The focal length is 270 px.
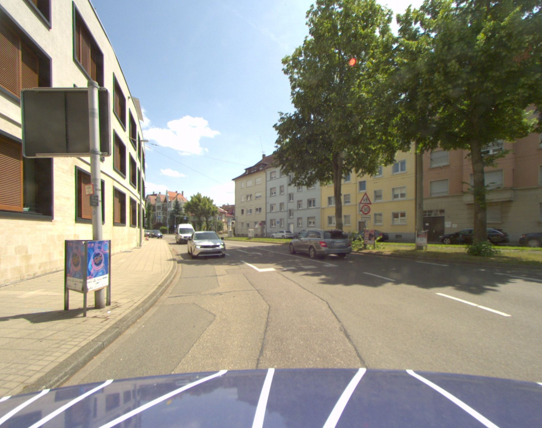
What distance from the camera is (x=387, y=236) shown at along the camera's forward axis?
96.0 ft

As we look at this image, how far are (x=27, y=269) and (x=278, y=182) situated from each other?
45050 millimetres

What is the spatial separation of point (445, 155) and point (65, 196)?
32218mm

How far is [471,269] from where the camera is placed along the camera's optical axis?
9259mm

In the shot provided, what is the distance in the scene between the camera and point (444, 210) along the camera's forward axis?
33.9 metres

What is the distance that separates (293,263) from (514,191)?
2360cm

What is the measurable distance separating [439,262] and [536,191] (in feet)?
64.9

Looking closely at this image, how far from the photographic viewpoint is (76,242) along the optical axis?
33.3 feet

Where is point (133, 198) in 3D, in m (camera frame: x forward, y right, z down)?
(20.05, -10.17, -1.07)

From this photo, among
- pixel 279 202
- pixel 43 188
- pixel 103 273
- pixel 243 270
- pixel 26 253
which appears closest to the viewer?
pixel 103 273

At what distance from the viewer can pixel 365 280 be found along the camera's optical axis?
7.91m

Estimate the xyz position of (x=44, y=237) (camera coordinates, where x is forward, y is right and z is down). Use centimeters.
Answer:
(814, -686, 74)

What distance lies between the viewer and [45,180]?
8.43 metres

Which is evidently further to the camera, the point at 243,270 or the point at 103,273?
the point at 243,270

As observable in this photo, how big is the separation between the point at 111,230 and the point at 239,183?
49.6 m

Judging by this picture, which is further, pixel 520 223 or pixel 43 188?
pixel 520 223

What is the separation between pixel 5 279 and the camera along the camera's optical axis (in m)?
6.59

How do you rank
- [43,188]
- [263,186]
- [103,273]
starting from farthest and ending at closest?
[263,186], [43,188], [103,273]

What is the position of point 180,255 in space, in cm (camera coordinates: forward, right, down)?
(1680, -569, 267)

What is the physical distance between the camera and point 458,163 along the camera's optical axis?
27.4 metres

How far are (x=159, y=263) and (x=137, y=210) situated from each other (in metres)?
11.8

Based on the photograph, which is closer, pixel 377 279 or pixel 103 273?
pixel 103 273

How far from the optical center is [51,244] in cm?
850
